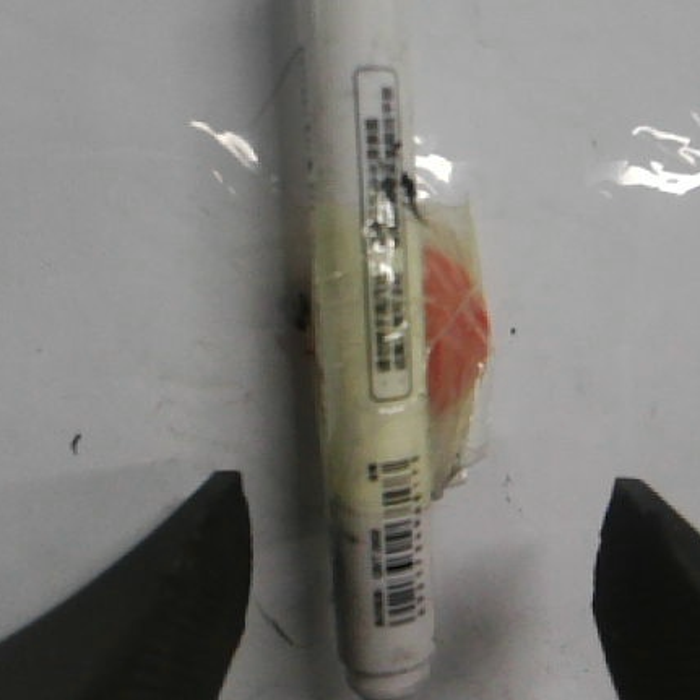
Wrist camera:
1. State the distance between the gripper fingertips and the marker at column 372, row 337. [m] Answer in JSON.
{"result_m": 0.029}
